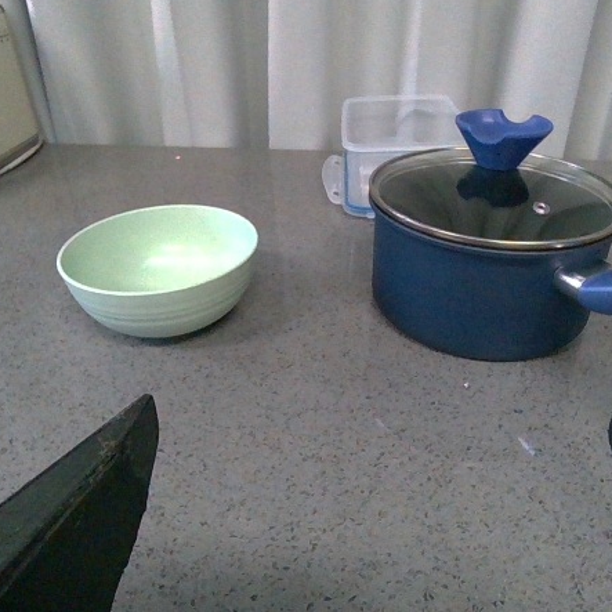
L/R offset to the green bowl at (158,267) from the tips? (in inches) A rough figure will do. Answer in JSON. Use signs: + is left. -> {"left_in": 6}
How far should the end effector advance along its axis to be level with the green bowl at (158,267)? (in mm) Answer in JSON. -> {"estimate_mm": 310}
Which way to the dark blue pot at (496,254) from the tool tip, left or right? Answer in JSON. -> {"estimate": "right"}
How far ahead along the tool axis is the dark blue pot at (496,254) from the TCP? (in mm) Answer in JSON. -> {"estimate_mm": 204}
